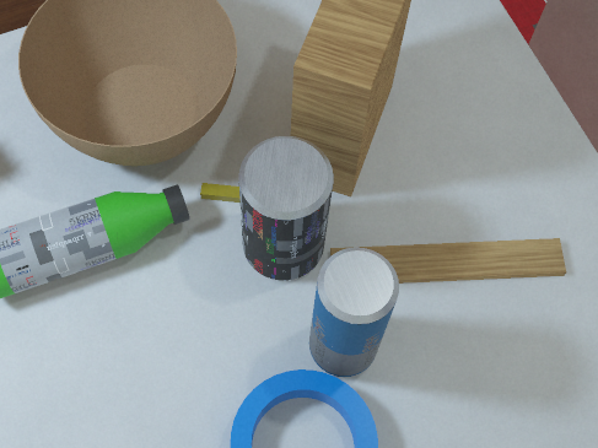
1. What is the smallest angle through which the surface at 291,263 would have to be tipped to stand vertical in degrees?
0°
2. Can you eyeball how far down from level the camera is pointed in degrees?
65°
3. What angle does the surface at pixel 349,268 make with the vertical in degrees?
90°
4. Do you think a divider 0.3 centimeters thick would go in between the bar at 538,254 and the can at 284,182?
Yep
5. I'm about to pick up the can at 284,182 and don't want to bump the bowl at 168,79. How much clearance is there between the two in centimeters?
5.6 centimeters
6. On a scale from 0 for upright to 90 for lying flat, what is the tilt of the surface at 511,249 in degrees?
90°
